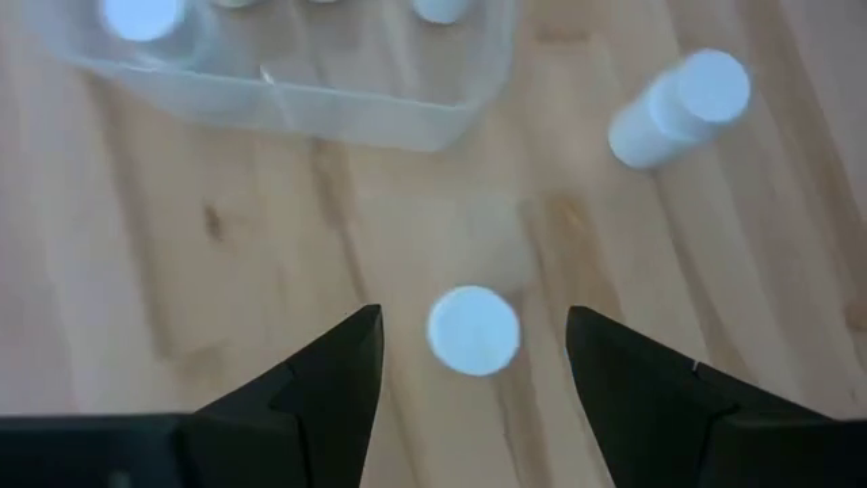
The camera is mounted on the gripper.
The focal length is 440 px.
Set the gripper width for the bottle at pixel [694, 100]: how wide is it, in mm? -> 41
